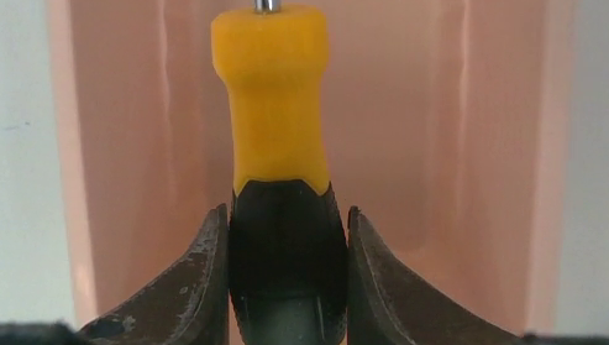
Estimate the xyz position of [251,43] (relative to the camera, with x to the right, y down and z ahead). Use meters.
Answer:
(-0.012, -0.028, 0.115)

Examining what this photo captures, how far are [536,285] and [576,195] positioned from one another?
0.513ft

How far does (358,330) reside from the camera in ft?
0.291

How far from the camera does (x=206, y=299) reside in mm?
88

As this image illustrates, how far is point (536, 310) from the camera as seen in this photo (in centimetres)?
24.4

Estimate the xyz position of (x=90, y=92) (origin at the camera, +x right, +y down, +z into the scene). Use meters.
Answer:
(-0.100, -0.038, 0.247)

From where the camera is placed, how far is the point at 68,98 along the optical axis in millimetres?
233

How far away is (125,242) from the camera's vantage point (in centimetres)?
27.8

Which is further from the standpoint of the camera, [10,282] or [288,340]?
[10,282]

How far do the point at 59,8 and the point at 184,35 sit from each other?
12.3cm

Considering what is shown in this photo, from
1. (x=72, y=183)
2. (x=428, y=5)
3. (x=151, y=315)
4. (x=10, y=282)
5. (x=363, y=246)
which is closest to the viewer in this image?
(x=151, y=315)

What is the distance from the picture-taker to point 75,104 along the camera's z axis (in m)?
0.235

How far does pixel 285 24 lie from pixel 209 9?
249 mm

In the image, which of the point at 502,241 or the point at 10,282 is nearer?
the point at 502,241

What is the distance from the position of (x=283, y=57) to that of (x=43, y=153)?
0.319 meters

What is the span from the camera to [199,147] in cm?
36.4

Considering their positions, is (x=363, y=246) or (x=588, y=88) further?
(x=588, y=88)

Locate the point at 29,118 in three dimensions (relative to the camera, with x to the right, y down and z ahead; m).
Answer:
(-0.195, -0.039, 0.373)

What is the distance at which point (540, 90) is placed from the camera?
226mm

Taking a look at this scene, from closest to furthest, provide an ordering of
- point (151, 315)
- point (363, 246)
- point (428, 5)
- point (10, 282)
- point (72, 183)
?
point (151, 315) < point (363, 246) < point (72, 183) < point (428, 5) < point (10, 282)

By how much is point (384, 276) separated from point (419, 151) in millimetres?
277

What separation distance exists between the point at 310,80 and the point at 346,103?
0.240m

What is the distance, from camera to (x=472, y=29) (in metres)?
0.304
